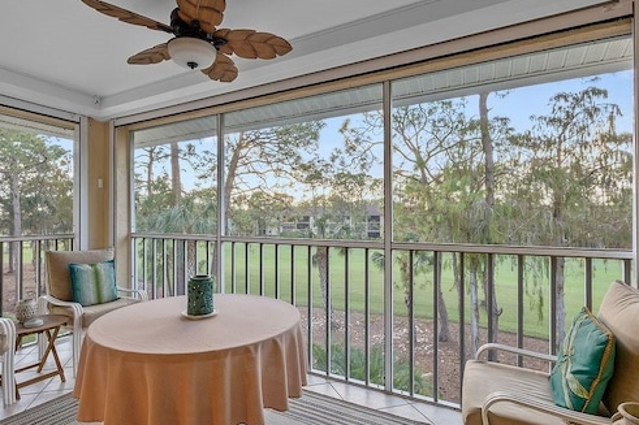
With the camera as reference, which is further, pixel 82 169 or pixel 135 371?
pixel 82 169

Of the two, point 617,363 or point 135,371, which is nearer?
point 135,371

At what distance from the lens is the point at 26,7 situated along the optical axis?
2083mm

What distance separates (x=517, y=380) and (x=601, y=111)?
1.59 metres

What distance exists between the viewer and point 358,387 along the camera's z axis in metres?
2.83

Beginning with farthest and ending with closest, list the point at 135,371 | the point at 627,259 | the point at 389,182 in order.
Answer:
the point at 389,182 → the point at 627,259 → the point at 135,371

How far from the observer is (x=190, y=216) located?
3.70 m

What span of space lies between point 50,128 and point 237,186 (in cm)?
213

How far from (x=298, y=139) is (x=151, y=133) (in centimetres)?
197

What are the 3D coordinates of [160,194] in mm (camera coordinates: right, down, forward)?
(-1781, -202, 3917)

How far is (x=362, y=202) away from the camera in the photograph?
9.50 ft

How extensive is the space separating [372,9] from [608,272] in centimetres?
212

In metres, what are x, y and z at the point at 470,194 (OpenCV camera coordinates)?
(0.99, -0.12, 2.57)

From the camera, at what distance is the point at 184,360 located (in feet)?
4.22

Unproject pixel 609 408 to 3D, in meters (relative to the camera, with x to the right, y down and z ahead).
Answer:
(1.12, 0.77, 1.56)

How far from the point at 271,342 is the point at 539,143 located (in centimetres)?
202

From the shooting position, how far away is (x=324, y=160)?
3039 millimetres

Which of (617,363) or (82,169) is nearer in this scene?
(617,363)

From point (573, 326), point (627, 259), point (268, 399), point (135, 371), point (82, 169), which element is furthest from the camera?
point (82, 169)

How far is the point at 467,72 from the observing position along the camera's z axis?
8.55 ft

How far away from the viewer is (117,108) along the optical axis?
3.63 metres

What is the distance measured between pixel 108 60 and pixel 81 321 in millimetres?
2147

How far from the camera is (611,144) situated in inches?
89.3
